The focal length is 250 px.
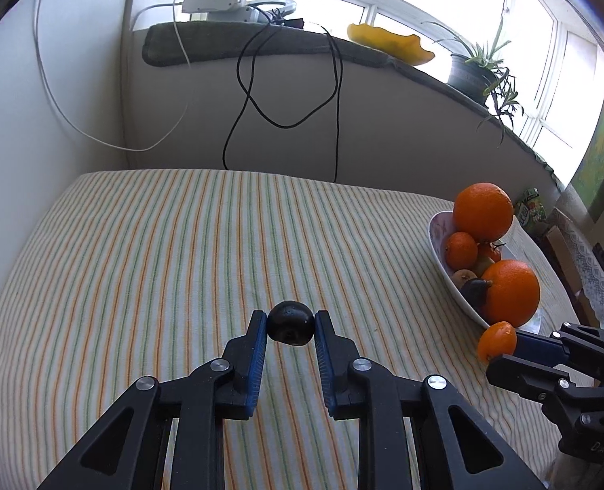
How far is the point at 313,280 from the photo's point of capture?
184 mm

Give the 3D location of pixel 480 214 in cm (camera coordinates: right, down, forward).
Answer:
(17.7, -3.2, 19.9)

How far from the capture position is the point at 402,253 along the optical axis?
23.3 cm

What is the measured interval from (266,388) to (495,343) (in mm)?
130

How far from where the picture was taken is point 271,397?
11.8 cm

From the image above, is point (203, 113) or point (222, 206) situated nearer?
point (222, 206)

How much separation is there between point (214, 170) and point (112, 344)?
0.694 ft

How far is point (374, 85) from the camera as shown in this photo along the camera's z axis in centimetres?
37.4

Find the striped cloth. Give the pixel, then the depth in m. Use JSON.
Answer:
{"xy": [154, 248], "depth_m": 0.169}

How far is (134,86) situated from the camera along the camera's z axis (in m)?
0.287

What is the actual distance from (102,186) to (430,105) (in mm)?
578

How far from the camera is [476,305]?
0.169 metres

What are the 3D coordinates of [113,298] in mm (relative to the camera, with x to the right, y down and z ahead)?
(-129, 36, 131)

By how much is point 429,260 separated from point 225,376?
0.230m

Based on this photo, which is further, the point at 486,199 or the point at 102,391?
the point at 486,199

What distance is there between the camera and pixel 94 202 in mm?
187

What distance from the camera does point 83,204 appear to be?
181 mm

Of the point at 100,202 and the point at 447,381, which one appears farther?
the point at 100,202
